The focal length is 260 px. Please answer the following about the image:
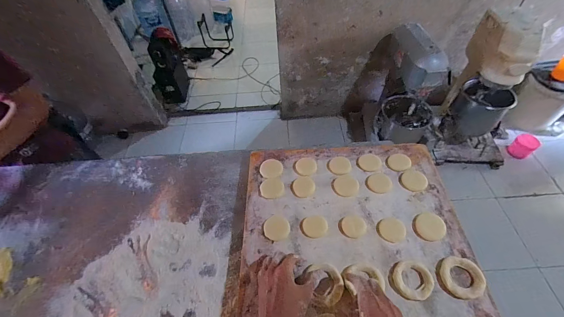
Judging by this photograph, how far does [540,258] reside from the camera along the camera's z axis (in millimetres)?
1373

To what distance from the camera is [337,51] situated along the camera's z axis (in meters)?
1.727

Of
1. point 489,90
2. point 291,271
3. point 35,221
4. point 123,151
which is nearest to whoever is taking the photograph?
point 291,271

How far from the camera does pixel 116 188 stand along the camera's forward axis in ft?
2.176

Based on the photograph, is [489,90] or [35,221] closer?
[35,221]

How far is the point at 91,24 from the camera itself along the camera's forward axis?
161.8 cm

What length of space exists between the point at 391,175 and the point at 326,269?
25.9 centimetres

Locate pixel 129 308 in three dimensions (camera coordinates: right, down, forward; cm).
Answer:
(-28.5, 28.1, 49.4)

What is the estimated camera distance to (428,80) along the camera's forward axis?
1315mm

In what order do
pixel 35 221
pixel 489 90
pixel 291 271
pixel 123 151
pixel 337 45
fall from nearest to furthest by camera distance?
pixel 291 271 → pixel 35 221 → pixel 489 90 → pixel 337 45 → pixel 123 151

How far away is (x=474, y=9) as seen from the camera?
162.1 cm

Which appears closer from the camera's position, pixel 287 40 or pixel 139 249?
pixel 139 249

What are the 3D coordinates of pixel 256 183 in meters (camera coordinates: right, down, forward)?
(-0.059, 0.058, 0.606)

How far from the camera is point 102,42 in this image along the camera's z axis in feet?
5.582

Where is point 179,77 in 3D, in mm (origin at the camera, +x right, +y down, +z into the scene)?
(-859, -675, 2205)

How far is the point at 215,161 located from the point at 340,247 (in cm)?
38.2

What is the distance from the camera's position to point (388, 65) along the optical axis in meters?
1.673

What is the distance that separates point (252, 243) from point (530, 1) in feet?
7.125

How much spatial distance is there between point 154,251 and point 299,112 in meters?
1.612

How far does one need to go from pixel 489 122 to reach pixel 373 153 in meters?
1.430

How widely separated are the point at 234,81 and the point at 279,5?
0.948 metres

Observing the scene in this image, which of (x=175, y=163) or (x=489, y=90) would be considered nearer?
(x=175, y=163)

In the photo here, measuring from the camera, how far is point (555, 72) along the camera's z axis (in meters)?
1.784
